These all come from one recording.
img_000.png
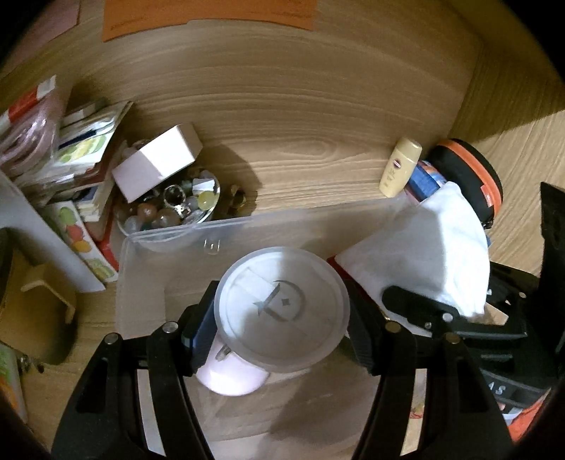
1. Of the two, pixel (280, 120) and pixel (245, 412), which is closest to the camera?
pixel (245, 412)
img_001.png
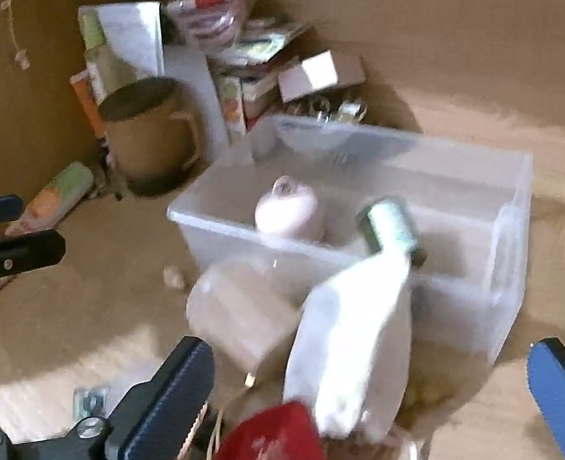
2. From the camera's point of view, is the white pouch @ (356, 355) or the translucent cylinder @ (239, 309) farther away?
the translucent cylinder
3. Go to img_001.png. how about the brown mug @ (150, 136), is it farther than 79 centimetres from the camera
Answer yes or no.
no
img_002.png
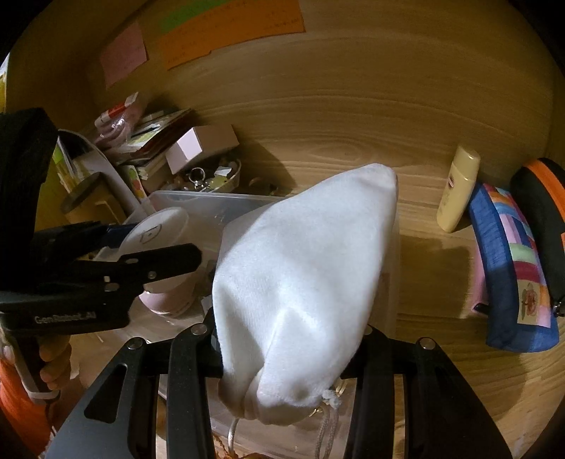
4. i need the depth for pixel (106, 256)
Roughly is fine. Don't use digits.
sixteen centimetres
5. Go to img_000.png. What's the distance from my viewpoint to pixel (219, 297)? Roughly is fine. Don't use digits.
nine centimetres
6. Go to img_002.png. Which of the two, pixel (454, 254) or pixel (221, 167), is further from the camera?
pixel (221, 167)
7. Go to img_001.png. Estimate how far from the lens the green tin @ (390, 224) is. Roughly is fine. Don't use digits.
twenty-eight centimetres
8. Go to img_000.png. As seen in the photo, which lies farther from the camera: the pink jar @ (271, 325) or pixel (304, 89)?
pixel (304, 89)
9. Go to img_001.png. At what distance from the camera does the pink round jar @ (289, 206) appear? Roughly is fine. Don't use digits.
thirty-three centimetres
